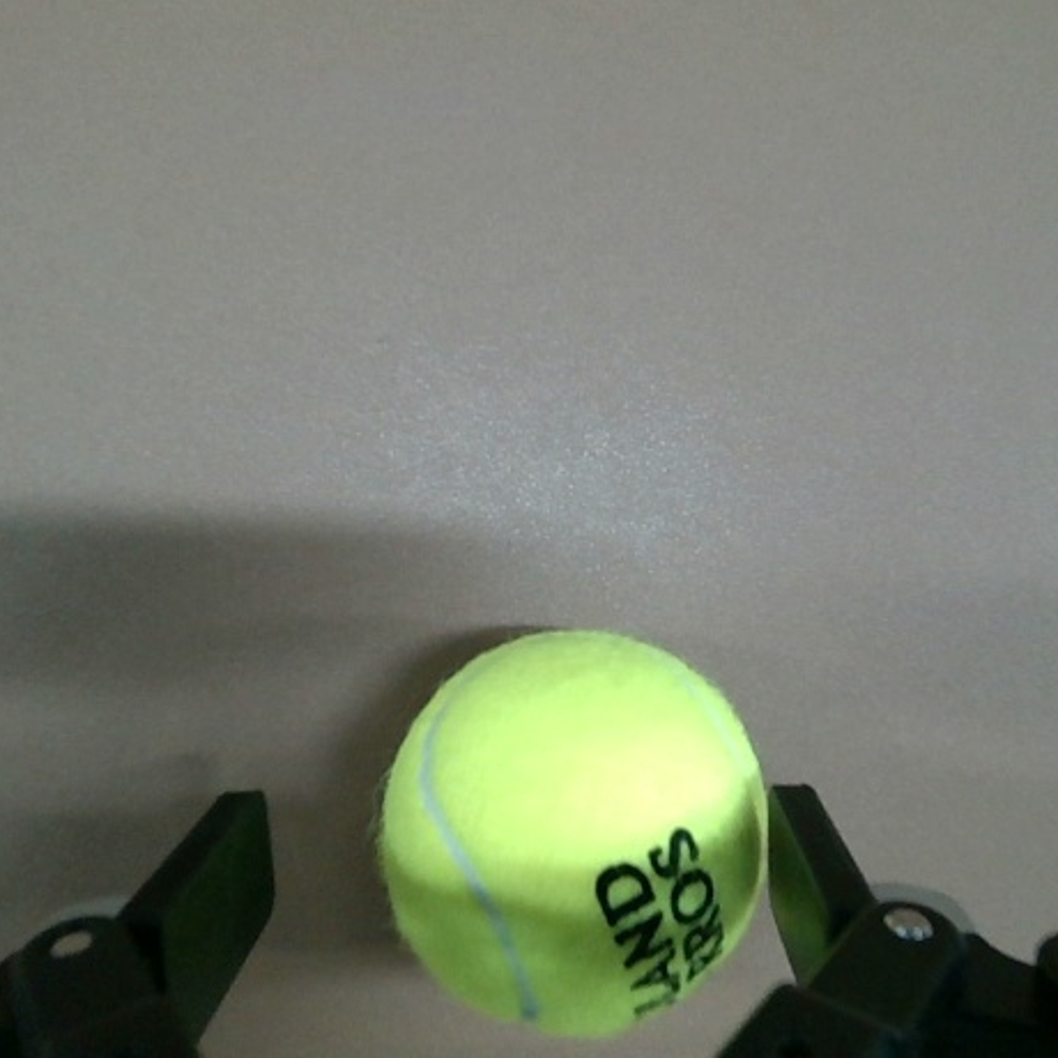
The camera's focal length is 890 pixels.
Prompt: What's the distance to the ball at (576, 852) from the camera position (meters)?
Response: 0.128

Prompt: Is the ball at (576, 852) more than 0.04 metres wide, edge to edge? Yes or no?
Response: Yes.

